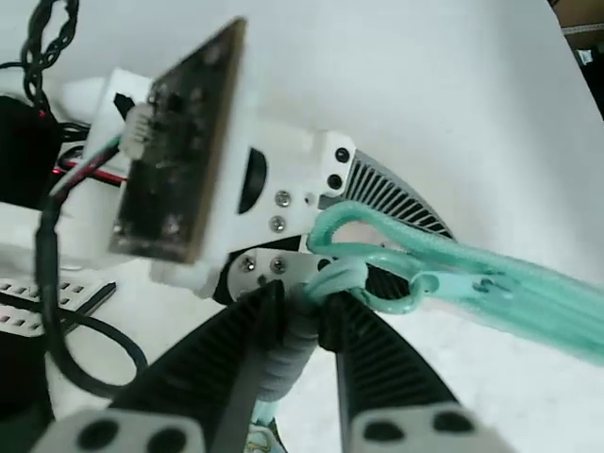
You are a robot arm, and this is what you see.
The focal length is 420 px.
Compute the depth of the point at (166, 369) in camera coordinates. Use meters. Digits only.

0.094

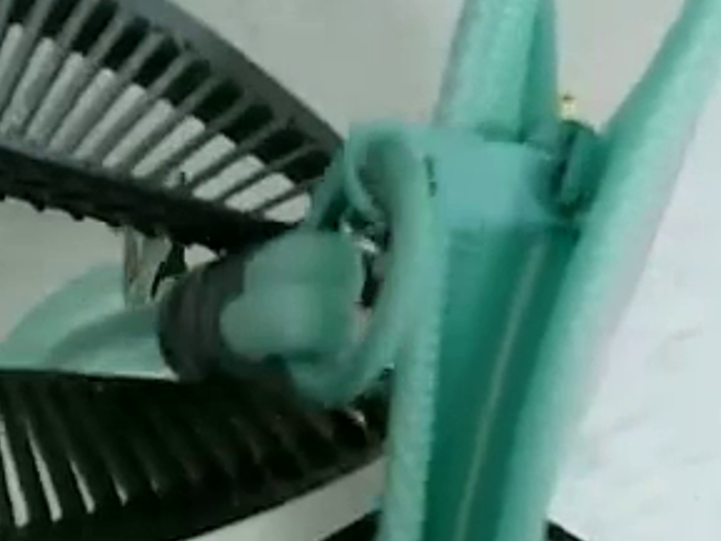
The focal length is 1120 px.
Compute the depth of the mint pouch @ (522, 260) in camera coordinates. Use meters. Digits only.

0.111

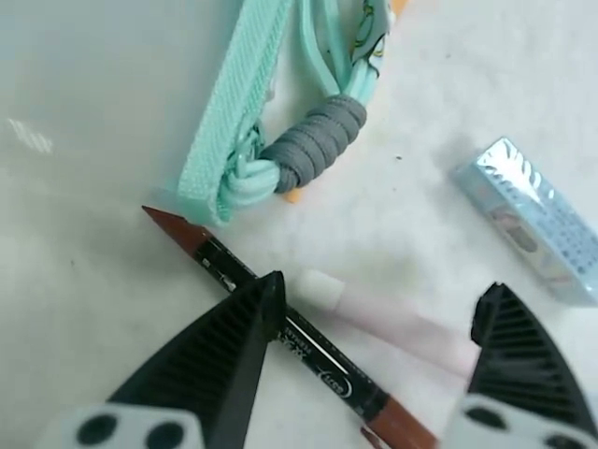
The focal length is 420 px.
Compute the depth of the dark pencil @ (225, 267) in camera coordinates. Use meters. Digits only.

0.138

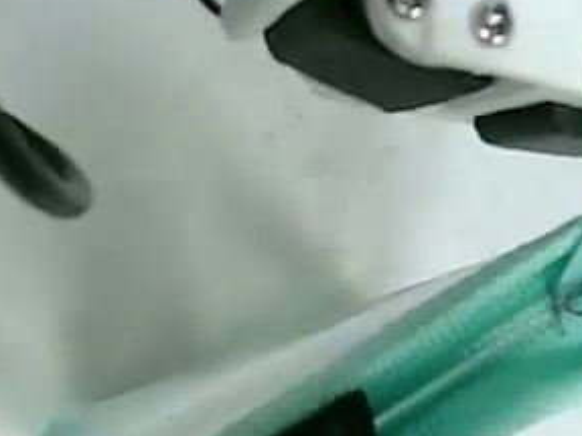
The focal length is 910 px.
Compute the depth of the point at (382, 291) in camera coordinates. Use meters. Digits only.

0.303

